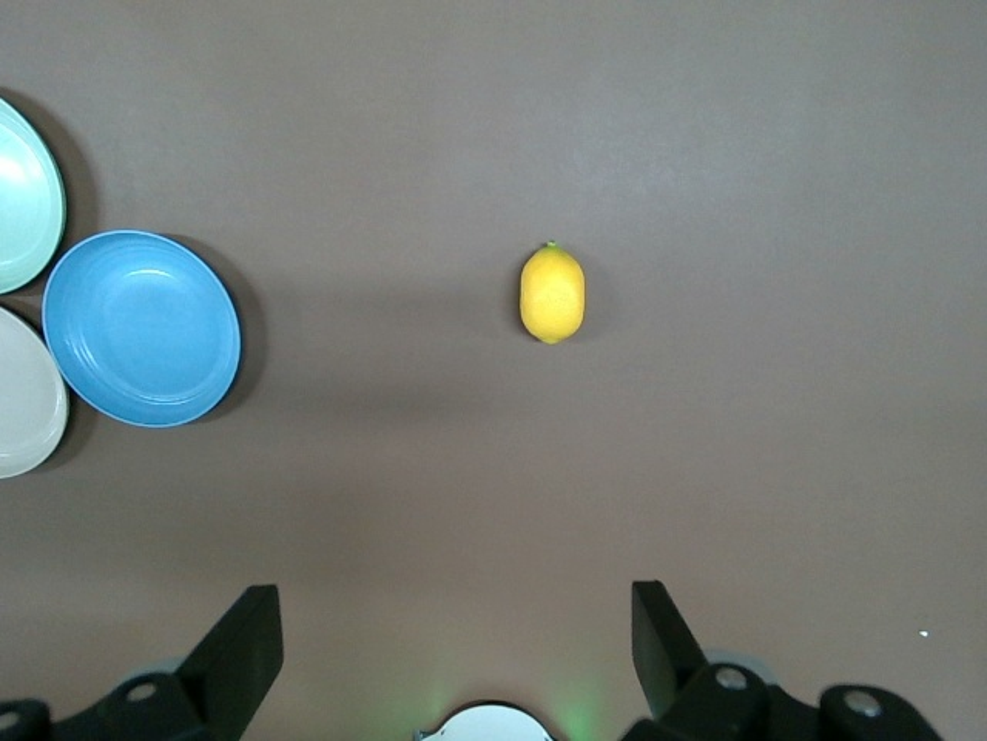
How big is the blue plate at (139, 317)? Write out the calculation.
Actual size: about 19.8 cm
Opposite edges: (67, 253), (216, 403)
Size in the image = sqrt((216 - 67)^2 + (403 - 253)^2) = 211 px
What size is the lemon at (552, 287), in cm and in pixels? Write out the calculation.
Actual size: about 9.0 cm
Opposite edges: (552, 243), (552, 343)
Size in the image = 343 - 243 = 100 px
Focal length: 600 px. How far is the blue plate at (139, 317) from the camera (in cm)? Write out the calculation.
Distance = focal length * actual size / size in the image = 600 * 19.8 / 211 = 56.3 cm
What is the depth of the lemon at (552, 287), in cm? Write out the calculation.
Distance = focal length * actual size / size in the image = 600 * 9.0 / 100 = 54.0 cm
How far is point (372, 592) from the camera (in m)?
0.68
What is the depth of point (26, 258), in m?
0.58
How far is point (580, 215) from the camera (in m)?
0.56
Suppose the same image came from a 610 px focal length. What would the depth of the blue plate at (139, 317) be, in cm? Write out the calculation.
Distance = focal length * actual size / size in the image = 610 * 19.8 / 211 = 57.2 cm
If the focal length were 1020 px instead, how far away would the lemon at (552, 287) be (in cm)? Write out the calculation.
Distance = focal length * actual size / size in the image = 1020 * 9.0 / 100 = 91.8 cm
